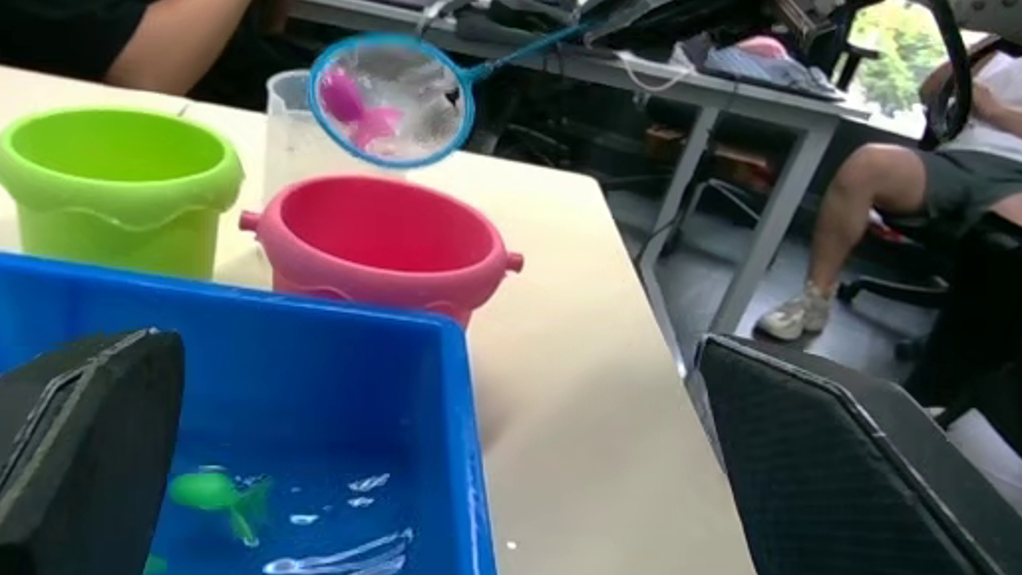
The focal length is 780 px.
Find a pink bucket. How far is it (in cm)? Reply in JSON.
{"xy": [392, 243], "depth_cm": 42.0}
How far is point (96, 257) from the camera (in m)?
0.37
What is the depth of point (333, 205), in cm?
40.7
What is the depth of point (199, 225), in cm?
38.0
